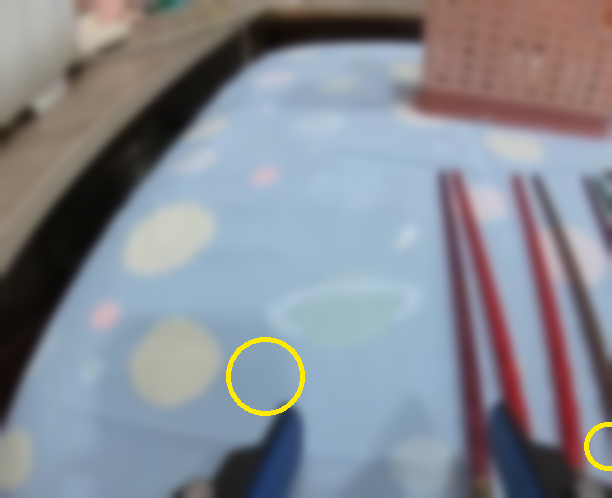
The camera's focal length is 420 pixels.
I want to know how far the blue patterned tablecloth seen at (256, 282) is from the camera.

21.6 centimeters

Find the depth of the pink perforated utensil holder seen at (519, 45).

27.5 centimeters

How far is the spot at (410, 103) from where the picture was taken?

35.8 centimeters

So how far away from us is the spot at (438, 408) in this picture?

15.2 centimeters

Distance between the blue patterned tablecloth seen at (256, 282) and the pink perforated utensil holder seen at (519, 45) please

27.2 centimeters

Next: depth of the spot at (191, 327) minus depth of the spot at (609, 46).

-4.7 centimeters

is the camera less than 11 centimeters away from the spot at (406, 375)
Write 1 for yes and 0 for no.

0

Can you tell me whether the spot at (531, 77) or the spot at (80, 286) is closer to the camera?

the spot at (80, 286)

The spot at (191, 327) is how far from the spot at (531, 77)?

31.9 centimeters

